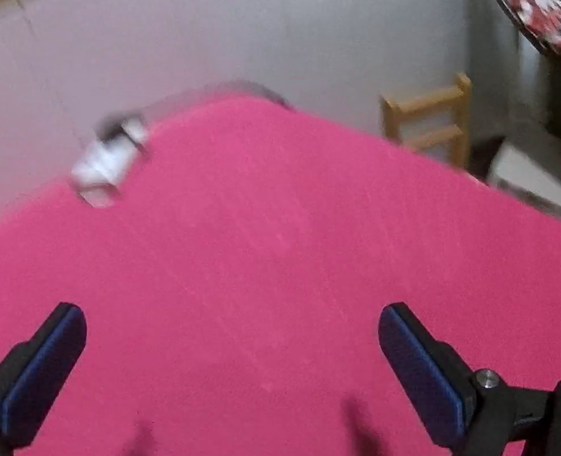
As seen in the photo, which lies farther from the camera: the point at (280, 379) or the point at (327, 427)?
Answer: point at (280, 379)
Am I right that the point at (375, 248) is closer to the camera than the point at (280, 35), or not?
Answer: Yes.
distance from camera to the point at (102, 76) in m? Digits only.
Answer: 0.387
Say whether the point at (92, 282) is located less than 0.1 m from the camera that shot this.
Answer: No.
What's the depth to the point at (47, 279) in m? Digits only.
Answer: 0.273
